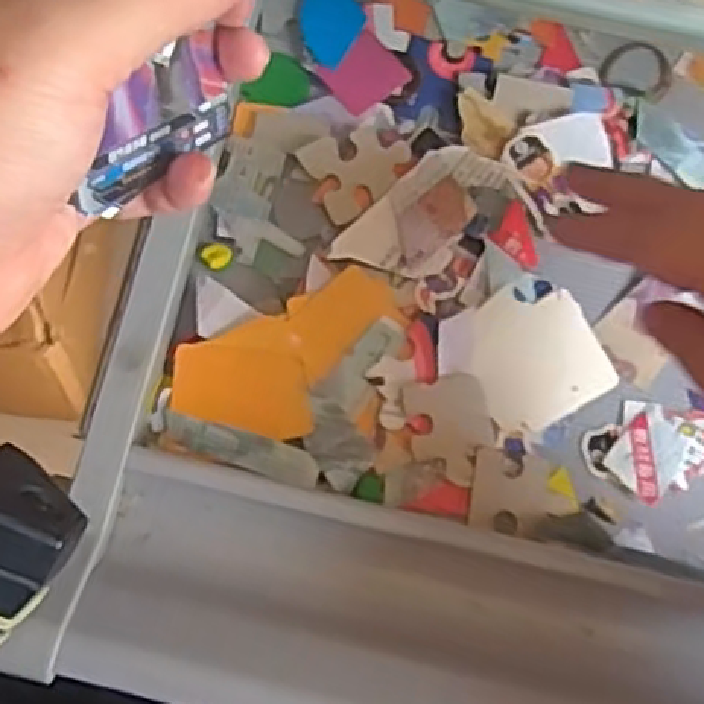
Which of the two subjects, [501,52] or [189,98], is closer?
[189,98]

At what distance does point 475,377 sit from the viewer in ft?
1.25

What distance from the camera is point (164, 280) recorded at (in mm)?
335

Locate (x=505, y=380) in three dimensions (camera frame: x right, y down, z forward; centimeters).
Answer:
(5.8, 1.0, 38.5)

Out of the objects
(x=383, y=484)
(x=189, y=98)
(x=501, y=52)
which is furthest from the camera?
(x=501, y=52)

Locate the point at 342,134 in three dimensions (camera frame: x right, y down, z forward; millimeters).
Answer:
(-4, -90, 388)

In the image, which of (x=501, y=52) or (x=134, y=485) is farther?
(x=501, y=52)

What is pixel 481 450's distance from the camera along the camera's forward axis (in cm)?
38.0

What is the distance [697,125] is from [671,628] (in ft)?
0.66

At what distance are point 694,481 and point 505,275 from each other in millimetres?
103

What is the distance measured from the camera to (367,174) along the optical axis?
38.5 centimetres

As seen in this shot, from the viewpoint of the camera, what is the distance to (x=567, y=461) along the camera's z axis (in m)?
0.39

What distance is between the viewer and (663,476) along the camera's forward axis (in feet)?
1.28

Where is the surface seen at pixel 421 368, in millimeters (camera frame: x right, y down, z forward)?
(26, 5, 377)

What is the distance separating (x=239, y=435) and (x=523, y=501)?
110 mm

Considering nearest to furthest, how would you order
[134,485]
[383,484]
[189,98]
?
[189,98] < [134,485] < [383,484]

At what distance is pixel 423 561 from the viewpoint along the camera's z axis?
0.36m

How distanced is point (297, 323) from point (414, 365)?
0.157ft

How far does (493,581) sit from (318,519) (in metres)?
0.06

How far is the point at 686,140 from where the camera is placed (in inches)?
16.27

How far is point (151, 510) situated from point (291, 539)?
0.05 m

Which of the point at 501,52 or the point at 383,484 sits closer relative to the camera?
the point at 383,484

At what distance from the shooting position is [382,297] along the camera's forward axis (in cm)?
38.1
